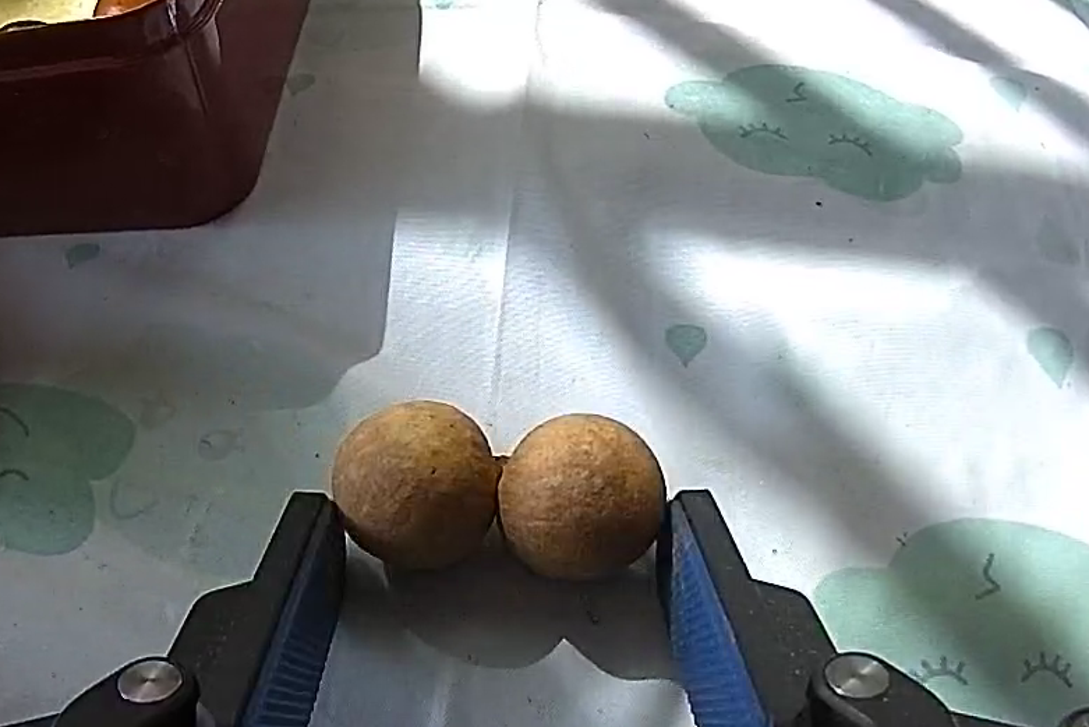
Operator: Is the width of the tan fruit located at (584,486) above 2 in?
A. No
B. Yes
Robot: A.
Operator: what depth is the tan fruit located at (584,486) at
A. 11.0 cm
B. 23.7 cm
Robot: A.
